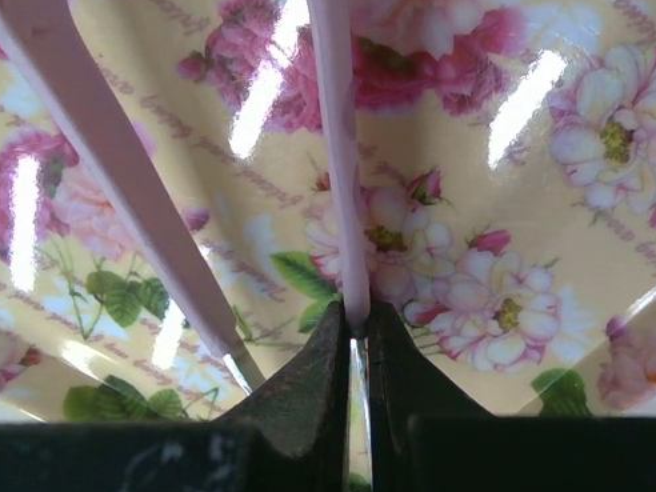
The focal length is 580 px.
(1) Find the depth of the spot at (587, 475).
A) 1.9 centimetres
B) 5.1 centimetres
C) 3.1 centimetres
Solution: C)
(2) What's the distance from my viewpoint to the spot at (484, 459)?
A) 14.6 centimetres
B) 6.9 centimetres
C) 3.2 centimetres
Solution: C)
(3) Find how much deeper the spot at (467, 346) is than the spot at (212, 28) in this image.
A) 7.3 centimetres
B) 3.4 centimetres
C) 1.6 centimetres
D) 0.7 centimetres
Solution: B)
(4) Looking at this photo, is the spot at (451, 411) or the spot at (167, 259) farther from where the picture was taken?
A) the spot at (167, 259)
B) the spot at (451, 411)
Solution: A)
